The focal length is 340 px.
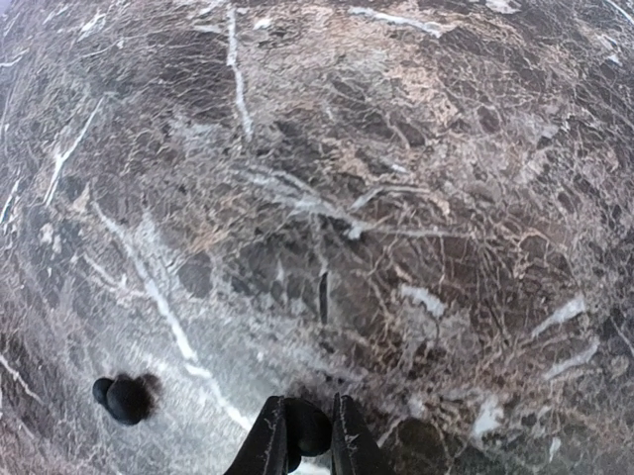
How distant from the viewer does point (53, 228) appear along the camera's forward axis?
0.497 ft

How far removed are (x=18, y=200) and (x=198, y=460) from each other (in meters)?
0.197

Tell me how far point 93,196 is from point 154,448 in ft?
0.398

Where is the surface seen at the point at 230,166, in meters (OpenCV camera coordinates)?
(-0.030, -0.027, 0.126)

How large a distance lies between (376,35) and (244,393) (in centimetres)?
14.7

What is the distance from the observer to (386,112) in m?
0.114

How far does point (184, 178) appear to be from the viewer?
13.1cm

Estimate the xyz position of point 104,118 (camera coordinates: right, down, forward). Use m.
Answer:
(-0.110, -0.065, 0.153)

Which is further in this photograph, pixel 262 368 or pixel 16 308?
pixel 16 308

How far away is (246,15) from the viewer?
0.140 meters

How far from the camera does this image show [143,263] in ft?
0.426

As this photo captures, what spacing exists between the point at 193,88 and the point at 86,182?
7.4cm

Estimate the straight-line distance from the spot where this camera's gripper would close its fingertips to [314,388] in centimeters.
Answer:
1.2

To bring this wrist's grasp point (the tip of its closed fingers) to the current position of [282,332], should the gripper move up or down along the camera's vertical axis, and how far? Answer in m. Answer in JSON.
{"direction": "up", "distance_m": 0.020}

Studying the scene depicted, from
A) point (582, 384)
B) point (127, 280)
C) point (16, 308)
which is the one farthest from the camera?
point (16, 308)

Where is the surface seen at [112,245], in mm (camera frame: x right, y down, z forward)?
(-88, 3, 136)

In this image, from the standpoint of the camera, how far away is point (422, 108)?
11.0cm

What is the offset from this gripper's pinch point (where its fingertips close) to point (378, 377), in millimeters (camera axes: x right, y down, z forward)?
(22, -8, 7)

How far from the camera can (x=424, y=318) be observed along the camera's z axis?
0.328ft

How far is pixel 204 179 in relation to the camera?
12.8 cm

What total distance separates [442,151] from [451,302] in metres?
0.050

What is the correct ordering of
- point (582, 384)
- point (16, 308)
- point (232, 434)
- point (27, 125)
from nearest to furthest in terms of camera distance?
point (582, 384) → point (232, 434) → point (16, 308) → point (27, 125)

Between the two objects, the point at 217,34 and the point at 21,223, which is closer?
the point at 217,34

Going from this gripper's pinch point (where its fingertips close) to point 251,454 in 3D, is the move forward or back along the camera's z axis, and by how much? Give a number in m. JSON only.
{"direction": "back", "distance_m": 0.031}

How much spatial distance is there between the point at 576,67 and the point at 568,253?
7.9cm

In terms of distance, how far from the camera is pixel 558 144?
95 mm

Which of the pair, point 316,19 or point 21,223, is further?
point 21,223
